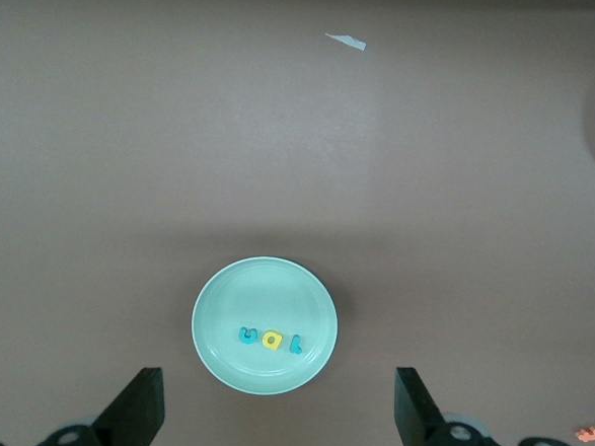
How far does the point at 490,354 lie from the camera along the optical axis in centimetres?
57.0

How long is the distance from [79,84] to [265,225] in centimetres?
30.3

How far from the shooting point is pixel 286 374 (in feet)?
1.820

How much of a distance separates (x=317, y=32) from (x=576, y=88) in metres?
0.358

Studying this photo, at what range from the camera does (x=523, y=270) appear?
0.554 m

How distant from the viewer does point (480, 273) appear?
554 millimetres

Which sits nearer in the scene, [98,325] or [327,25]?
[327,25]

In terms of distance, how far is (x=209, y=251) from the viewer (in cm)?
54.7

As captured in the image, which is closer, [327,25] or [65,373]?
[327,25]

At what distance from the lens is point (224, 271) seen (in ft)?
1.736

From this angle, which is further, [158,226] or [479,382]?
[479,382]

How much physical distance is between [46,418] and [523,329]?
715 millimetres

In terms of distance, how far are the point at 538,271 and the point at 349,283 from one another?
275 mm

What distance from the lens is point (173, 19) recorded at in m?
0.506

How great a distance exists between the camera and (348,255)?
0.549 meters

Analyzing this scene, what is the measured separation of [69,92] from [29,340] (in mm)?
350

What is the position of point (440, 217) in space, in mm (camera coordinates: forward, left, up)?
(543, -199, 8)

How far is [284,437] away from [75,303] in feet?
1.185

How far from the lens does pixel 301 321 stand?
55.4 cm

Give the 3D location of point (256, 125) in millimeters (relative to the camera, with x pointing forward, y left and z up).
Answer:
(525, 54, 130)

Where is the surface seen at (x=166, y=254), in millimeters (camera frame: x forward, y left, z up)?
(547, 181, -44)
